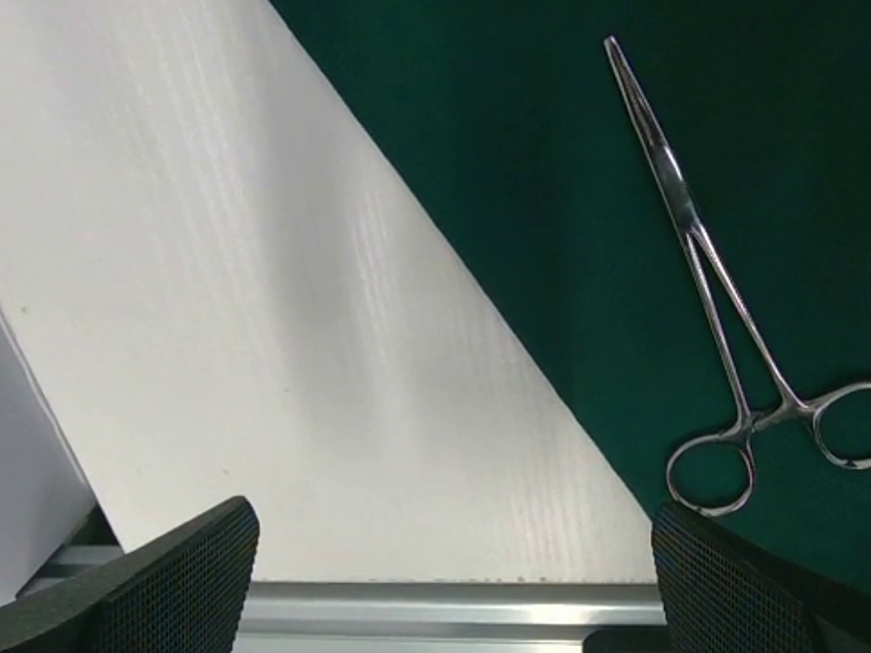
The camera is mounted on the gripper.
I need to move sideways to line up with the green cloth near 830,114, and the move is 0.078 metres right.
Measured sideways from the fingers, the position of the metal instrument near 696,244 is 0.056 metres right.
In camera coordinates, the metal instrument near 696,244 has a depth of 0.162 metres.
